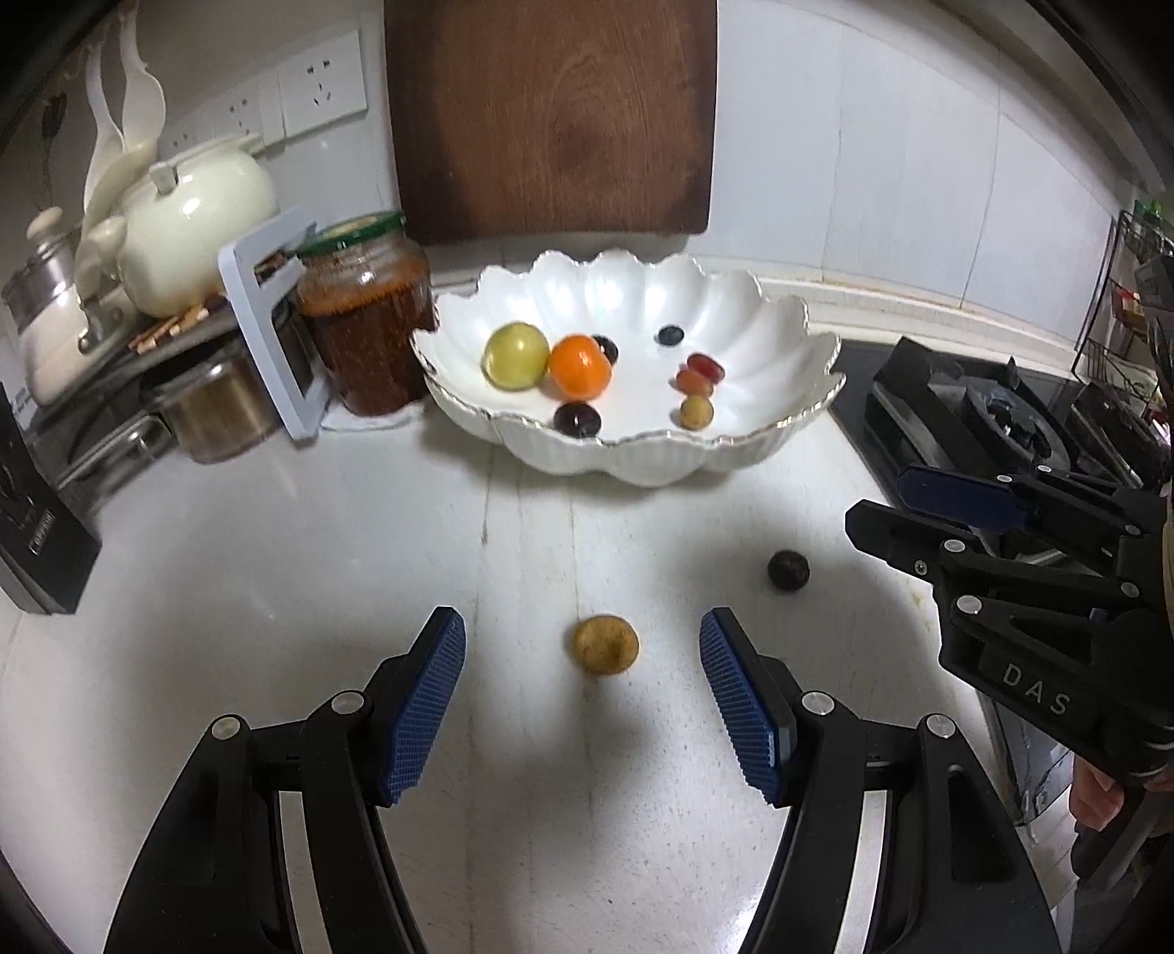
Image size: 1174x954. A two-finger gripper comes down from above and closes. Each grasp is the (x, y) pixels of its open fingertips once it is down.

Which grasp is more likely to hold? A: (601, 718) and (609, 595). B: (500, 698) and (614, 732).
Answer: A

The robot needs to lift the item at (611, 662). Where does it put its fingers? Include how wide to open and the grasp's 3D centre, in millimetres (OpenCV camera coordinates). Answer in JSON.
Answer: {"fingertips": [[553, 652], [660, 655]], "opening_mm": 47, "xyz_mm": [11, 68, 190]}

